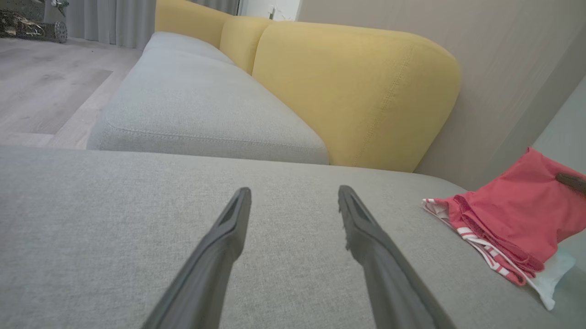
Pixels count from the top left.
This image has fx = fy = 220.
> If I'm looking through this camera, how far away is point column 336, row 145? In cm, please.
Looking through the camera, point column 336, row 145 is about 69.0 cm away.
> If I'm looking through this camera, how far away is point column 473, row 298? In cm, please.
Looking through the camera, point column 473, row 298 is about 22.0 cm away.
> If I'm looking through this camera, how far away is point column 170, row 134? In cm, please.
Looking through the camera, point column 170, row 134 is about 44.0 cm away.
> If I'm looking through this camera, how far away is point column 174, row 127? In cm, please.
Looking through the camera, point column 174, row 127 is about 45.1 cm away.
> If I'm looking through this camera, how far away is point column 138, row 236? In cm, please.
Looking through the camera, point column 138, row 236 is about 17.5 cm away.
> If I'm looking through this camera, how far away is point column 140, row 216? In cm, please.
Looking through the camera, point column 140, row 216 is about 19.2 cm away.
